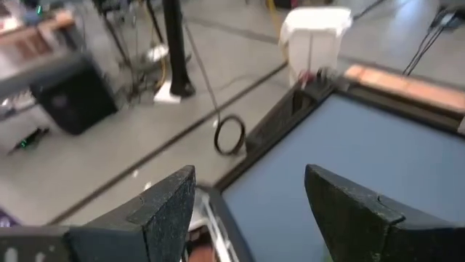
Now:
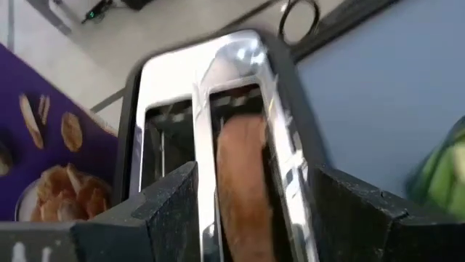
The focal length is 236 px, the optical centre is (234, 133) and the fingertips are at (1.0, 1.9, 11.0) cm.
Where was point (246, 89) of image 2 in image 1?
[199, 228]
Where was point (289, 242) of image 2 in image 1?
out of view
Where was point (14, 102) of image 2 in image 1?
out of view
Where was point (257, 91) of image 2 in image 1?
[206, 228]
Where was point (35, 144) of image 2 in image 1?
out of view
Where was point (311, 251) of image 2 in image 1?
out of view
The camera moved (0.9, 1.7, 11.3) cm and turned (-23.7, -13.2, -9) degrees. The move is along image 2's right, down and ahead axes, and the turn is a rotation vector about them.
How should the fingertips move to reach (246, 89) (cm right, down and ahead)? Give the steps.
Match in image 1: (199, 228)
Lens distortion: small
Corrected for the turn = (199, 228) rotated by (23.7, 13.2, 9) degrees = (249, 123)
Shift in y = 123 - 89 = 34 px
Pixels from centre = 123 - 133 = -10 px
Depth = (focal length · move down - pixels from centre · move ahead) / shift = (236 · 1.7 - (-10) · 11.3) / 34 = (401.2 - (-113)) / 34 = 514.2 / 34 = 15.1 cm
Right of the camera = (x - centre x) · depth / focal length = (246 - 234) · 15.1 / 236 = 0.8 cm
Down from the camera = (y - centre y) · depth / focal length = (89 - 133) · 15.1 / 236 = -2.8 cm
Offset = (right, down, depth) - fingertips = (0.8, -2.8, 15.1) - (1.0, 1.9, 11.0) = (-0.2, -4.7, 4.1) cm
Between the fingers? no
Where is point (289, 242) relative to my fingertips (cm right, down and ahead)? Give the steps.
Match in image 1: out of view, so can't triangulate
Depth ≈ 10.0 cm
Right of the camera = (x - centre x) · depth / focal length = (289 - 234) · 10.0 / 236 = 2.3 cm
Down from the camera = (y - centre y) · depth / focal length = (242 - 133) · 10.0 / 236 = 4.6 cm
Offset = (right, down, depth) - fingertips = (2.3, 4.6, 10.0) - (1.0, 1.9, 11.0) = (1.3, 2.7, -1.0) cm
Between the fingers? no
